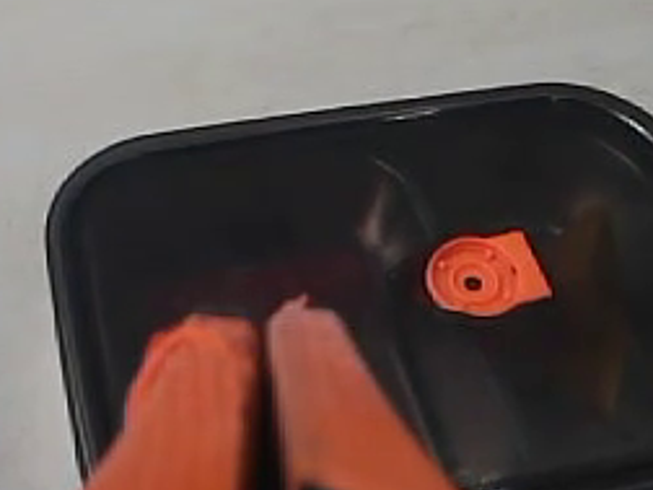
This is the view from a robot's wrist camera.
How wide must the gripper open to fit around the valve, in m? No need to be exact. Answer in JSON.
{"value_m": 0.04}
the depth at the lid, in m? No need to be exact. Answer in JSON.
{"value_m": 0.45}
